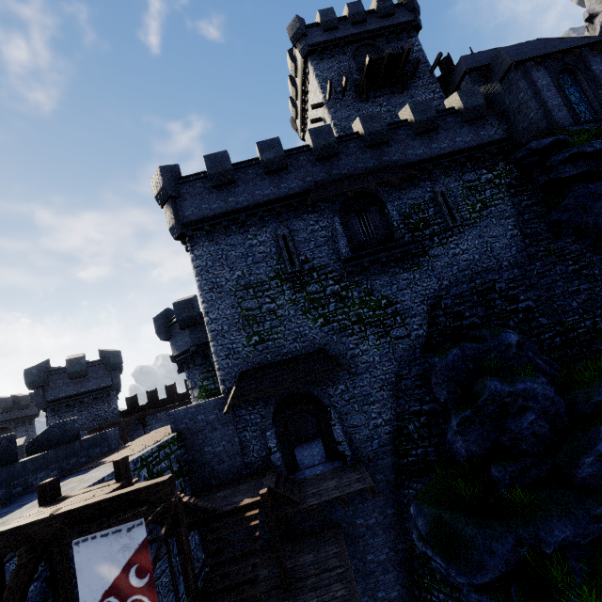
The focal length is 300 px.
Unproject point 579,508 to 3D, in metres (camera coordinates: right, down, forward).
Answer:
(8.67, 6.45, 9.36)

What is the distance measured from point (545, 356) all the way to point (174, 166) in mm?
21182

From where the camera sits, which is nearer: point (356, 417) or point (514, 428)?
point (514, 428)

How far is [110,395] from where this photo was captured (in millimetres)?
27781

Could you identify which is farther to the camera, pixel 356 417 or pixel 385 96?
pixel 385 96

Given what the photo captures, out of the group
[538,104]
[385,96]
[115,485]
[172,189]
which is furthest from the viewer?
[385,96]

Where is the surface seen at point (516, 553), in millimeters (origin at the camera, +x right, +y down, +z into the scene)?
(6477, 7578, 9031)

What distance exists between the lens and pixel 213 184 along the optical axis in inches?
648

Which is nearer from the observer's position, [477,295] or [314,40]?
[477,295]

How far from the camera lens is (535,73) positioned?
60.3 feet

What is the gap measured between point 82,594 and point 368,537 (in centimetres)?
1296

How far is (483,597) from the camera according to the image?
9164mm

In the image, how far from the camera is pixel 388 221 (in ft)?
56.5

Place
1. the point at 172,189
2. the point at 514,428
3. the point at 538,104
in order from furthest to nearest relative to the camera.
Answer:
the point at 538,104
the point at 172,189
the point at 514,428

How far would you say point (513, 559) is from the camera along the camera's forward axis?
29.5 ft

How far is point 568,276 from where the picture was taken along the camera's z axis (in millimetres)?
15734

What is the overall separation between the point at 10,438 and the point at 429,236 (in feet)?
65.5

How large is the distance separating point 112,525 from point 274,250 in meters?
13.5

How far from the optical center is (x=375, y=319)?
15773mm

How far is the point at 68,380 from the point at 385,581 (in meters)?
27.9

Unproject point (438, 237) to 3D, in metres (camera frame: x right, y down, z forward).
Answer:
(7.63, -3.51, 16.66)

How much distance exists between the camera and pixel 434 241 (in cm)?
1661

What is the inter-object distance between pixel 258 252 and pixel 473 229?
39.4 ft
